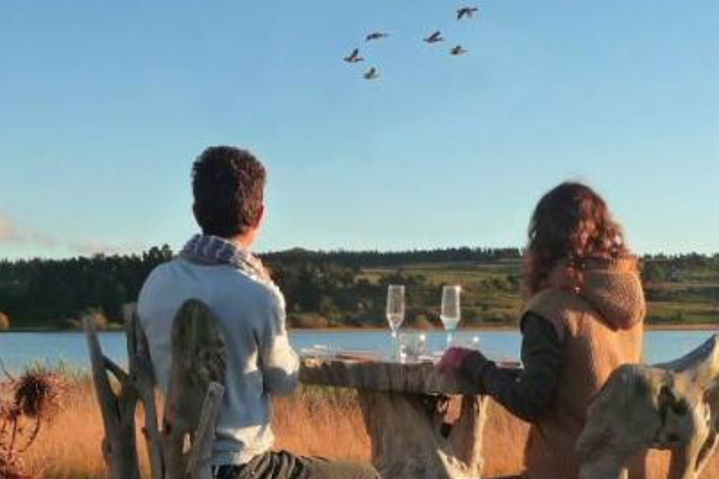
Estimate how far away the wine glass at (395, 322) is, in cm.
576.6
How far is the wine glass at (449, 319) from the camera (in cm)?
572.3
